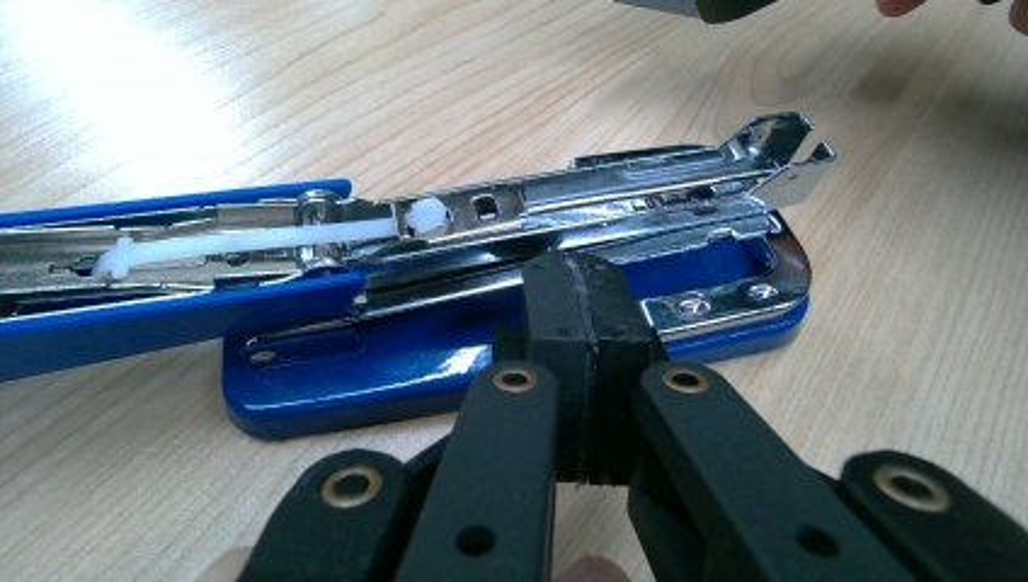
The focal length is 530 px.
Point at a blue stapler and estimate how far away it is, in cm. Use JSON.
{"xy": [355, 292], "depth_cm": 9.3}
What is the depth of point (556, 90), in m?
0.18
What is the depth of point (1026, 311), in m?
0.14
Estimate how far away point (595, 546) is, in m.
0.10
